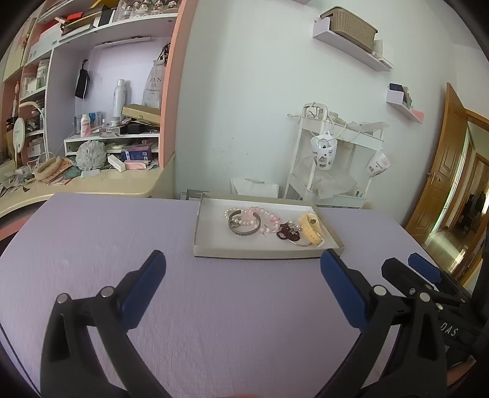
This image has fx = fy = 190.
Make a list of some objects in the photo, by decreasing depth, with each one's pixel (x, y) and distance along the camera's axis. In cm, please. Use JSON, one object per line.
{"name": "white rolling cart", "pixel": [314, 121], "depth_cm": 69.3}
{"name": "white hanging bucket", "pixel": [379, 162], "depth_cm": 66.0}
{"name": "white hanging bucket", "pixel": [324, 147], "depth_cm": 58.4}
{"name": "purple box", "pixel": [138, 152], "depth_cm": 57.9}
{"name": "white pearl bracelet", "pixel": [238, 218], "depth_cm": 41.5}
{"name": "yellow watch", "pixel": [310, 224], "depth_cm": 41.5}
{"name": "pink bead bracelet", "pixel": [273, 226], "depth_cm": 41.2}
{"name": "shallow white box", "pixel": [213, 238], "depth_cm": 34.9}

